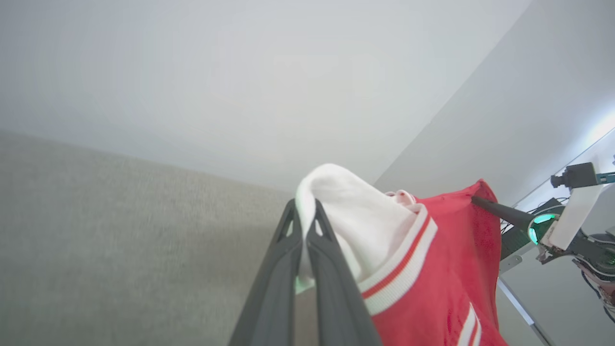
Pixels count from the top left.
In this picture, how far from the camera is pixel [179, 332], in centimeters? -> The depth is 15.7 cm.
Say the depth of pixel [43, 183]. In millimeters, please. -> 188 mm from the camera.
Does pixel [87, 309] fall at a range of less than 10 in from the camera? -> yes
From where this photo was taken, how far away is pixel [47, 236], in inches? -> It's 6.3 in away.
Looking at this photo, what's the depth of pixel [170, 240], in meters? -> Estimated at 0.204 m.
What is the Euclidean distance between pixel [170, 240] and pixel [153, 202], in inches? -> About 1.9 in apart.
